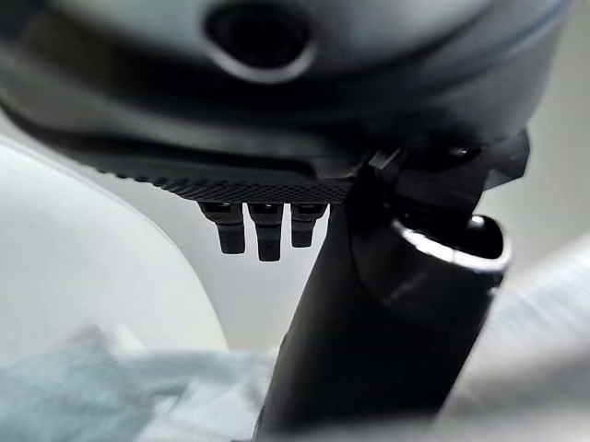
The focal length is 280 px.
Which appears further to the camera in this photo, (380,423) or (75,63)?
(380,423)

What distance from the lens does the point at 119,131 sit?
0.056 metres

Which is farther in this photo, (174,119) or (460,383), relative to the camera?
(460,383)

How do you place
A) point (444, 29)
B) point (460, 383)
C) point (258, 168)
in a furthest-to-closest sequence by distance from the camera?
1. point (460, 383)
2. point (258, 168)
3. point (444, 29)

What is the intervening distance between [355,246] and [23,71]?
69mm

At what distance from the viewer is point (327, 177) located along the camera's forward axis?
6.5 centimetres

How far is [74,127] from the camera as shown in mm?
56

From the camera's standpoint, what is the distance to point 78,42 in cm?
4.3

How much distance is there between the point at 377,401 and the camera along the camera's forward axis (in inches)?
2.79

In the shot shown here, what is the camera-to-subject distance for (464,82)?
0.163 feet

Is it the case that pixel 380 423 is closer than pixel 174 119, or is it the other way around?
pixel 174 119

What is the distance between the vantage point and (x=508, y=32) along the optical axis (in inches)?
1.78

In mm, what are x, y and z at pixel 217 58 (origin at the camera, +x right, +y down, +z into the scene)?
(-15, -28, 45)

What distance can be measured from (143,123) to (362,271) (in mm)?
54

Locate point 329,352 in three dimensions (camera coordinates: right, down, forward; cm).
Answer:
(0.5, 3.1, 7.2)

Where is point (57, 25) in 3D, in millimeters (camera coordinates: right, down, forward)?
(-38, -31, 42)

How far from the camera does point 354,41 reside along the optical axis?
43 millimetres

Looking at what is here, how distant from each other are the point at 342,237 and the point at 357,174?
0.015 m

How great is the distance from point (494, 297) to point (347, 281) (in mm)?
30

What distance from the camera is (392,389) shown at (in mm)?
68

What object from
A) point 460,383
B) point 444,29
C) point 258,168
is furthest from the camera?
point 460,383

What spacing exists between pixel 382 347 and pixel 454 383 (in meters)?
0.018
